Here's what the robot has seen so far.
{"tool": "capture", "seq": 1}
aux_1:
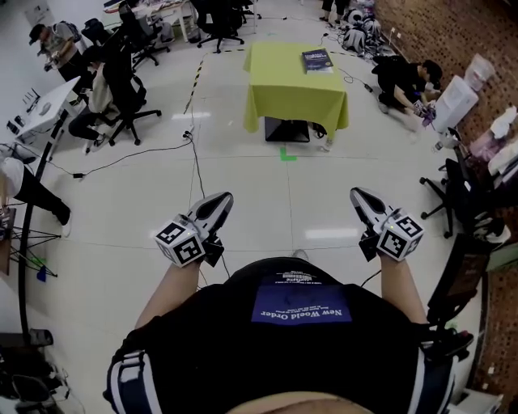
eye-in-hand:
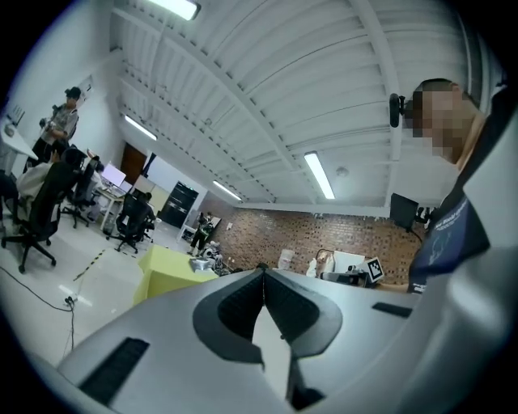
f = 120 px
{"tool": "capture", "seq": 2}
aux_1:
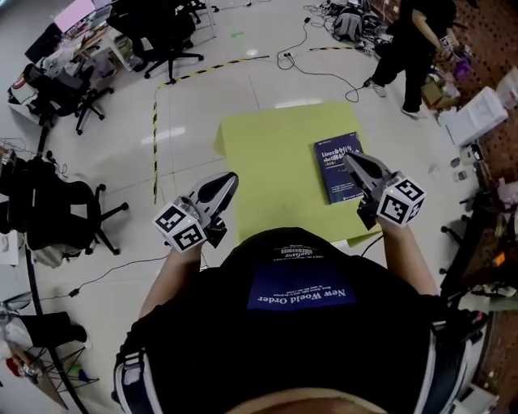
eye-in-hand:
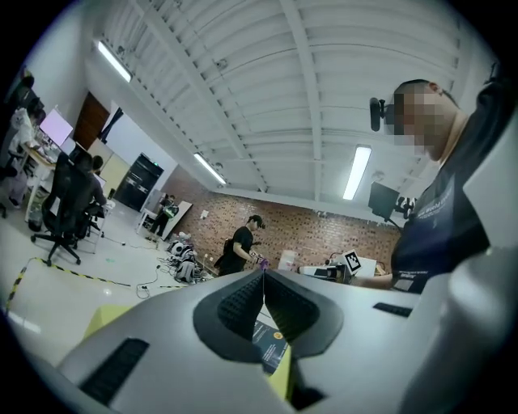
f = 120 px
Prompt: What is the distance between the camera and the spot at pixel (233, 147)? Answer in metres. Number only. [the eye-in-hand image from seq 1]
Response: 2.60

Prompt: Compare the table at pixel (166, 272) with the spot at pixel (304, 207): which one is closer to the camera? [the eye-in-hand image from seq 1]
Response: table at pixel (166, 272)

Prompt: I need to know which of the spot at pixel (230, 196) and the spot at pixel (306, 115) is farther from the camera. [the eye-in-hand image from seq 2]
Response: spot at pixel (230, 196)

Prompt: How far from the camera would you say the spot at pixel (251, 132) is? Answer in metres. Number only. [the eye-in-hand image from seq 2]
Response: 2.00

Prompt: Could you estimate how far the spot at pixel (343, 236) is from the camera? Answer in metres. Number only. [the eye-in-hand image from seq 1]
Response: 2.29

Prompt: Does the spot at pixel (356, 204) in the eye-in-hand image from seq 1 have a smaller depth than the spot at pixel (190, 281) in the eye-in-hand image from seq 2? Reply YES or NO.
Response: NO.

